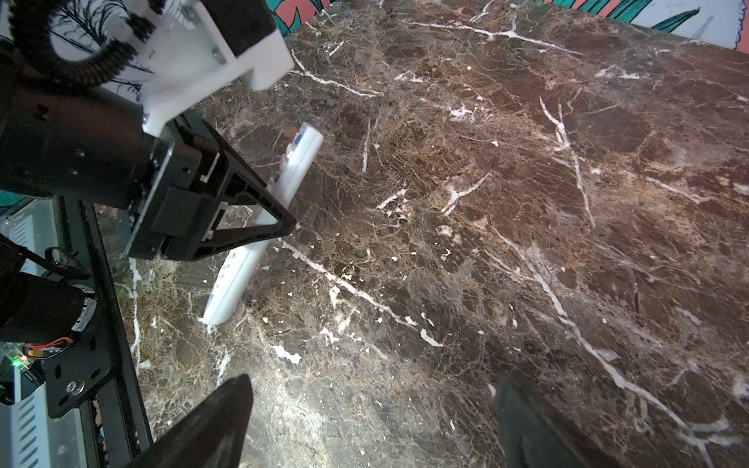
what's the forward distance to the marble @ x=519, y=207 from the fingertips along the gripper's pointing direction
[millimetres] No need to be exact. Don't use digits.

One hundred ninety millimetres

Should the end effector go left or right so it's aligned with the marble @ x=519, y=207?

Right

